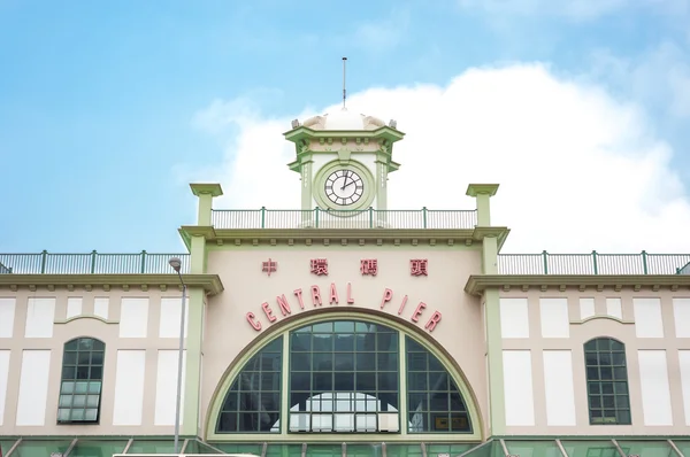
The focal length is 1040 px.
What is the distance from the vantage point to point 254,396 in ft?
129

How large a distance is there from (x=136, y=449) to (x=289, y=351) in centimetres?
680

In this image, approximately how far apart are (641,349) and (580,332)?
2.34 metres

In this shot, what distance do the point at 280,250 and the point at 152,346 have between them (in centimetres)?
613

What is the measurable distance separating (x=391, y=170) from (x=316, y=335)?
10280 millimetres

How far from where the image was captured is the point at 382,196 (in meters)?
45.1

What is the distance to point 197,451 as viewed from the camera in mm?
37062

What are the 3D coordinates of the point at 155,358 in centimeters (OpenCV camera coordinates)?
(-704, 486, 3862)

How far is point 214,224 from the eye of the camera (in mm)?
40969

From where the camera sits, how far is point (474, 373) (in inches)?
1548

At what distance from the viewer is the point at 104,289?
1560 inches

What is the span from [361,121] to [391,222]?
6666 mm

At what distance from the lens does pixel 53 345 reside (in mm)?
39062

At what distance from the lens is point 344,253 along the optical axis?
40.7m

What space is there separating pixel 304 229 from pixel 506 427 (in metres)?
10.8

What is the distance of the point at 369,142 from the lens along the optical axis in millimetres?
45812

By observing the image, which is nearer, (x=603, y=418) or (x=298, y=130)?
(x=603, y=418)

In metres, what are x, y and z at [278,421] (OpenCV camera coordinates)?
(-2.47, 7.24, 38.81)

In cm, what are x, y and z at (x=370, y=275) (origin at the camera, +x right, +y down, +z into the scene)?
(101, 181, 4038)

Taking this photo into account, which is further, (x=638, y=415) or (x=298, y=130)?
(x=298, y=130)

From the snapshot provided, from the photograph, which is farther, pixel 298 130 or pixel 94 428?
pixel 298 130
